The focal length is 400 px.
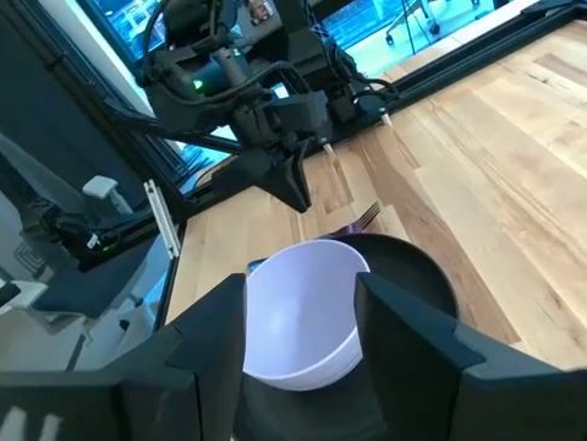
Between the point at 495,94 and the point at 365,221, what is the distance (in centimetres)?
28.0

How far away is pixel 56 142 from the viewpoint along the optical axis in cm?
276.8

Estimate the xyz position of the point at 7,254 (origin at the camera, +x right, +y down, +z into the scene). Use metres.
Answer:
(-1.148, 0.135, 1.504)

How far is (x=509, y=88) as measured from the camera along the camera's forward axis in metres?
0.58

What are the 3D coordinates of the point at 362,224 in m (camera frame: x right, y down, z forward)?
(0.087, 0.006, 0.516)

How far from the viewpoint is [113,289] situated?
1521 millimetres

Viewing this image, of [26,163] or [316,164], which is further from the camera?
[26,163]

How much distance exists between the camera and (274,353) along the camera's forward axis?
39.0cm

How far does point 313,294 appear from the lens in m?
0.43

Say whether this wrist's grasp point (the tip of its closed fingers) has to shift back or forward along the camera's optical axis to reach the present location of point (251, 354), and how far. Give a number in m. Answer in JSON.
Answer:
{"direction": "forward", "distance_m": 0.258}

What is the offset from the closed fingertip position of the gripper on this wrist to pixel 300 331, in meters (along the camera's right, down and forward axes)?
(0.003, 0.095, 0.300)

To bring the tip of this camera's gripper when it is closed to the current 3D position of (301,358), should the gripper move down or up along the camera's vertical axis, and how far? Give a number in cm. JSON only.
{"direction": "down", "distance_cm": 11.5}

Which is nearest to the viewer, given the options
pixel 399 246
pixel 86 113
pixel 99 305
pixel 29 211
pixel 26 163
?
pixel 399 246

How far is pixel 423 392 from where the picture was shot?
0.232ft

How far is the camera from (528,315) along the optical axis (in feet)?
1.12

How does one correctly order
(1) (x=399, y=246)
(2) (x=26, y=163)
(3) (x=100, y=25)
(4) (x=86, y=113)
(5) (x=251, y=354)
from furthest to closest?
1. (3) (x=100, y=25)
2. (2) (x=26, y=163)
3. (4) (x=86, y=113)
4. (1) (x=399, y=246)
5. (5) (x=251, y=354)

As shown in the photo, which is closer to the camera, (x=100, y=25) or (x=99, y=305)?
(x=99, y=305)

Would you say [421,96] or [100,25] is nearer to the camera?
[421,96]

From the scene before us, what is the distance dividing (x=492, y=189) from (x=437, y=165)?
0.09 metres

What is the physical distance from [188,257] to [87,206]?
1.37m

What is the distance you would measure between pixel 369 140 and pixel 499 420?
25.21 inches

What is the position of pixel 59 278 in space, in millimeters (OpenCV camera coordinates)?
(-940, 233, 1519)

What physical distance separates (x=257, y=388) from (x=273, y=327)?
0.203ft

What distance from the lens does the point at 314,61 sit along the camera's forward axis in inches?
24.35

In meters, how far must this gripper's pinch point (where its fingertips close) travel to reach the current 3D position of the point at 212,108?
0.32

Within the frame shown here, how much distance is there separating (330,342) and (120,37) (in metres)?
3.81

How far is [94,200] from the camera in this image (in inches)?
68.63
